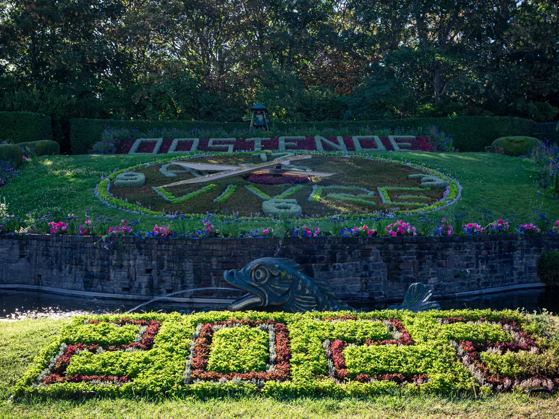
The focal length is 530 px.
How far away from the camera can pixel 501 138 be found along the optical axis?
65.0ft

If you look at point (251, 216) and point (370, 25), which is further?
point (370, 25)

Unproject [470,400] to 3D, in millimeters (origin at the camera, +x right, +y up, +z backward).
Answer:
(1715, -1709, -4737)

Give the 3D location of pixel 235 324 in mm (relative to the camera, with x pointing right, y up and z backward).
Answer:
(-507, -1336, -6199)

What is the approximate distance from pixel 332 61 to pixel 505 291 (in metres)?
23.3

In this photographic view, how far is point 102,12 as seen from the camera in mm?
27918

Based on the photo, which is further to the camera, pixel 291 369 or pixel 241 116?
pixel 241 116

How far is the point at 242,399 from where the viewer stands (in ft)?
15.7

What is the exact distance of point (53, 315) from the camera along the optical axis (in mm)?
9041

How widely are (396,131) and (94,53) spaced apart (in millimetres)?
15650

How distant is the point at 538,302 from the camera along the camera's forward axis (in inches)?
385

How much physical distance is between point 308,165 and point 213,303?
24.4ft

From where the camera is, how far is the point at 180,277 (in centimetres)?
1021

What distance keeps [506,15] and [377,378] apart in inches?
1061

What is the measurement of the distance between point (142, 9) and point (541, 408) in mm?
29032

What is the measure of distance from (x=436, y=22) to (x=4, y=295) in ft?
88.7

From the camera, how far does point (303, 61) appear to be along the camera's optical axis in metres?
31.9

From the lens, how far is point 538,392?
4.88m

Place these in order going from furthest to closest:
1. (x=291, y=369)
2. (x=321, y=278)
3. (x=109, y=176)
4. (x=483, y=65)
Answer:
(x=483, y=65) > (x=109, y=176) > (x=321, y=278) > (x=291, y=369)

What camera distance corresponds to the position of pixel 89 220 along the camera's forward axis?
39.3ft

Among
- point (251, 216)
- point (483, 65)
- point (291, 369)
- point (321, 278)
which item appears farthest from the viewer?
point (483, 65)

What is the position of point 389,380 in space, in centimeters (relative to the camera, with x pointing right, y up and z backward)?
(105, -163, -504)
